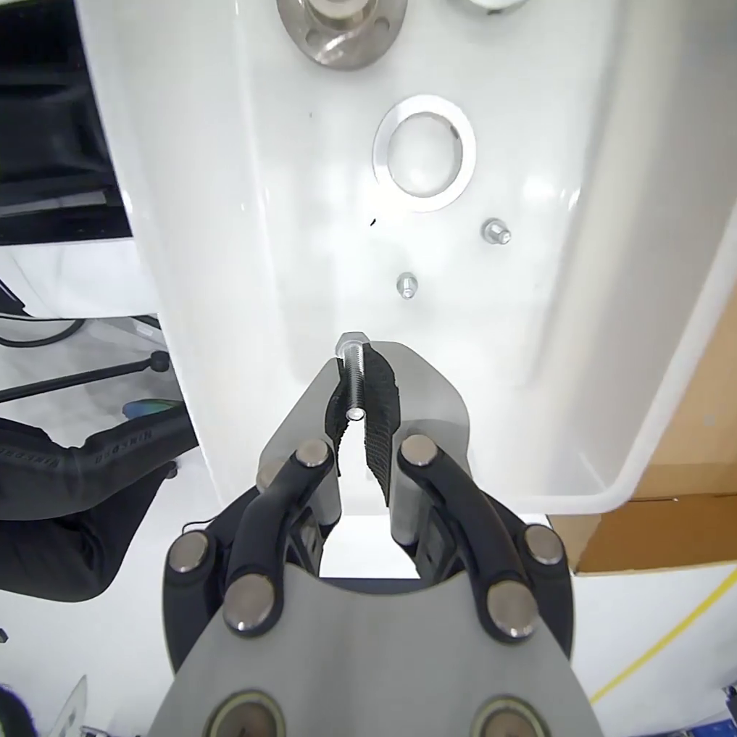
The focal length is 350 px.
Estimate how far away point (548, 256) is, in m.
0.197
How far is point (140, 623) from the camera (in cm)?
186.3
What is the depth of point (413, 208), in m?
0.172
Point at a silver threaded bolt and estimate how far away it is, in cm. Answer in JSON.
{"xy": [353, 377], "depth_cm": 12.5}
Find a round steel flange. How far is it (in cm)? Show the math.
Position in the image: (340, 33)
Edge pixels: (288, 34), (398, 34)
Size in pixels = 398 − 288 = 110 px
True size ≈ 4.7 cm
Distance from the camera = focal length × true size / size in pixels = 350 × 4.7 / 110 = 15.0 cm
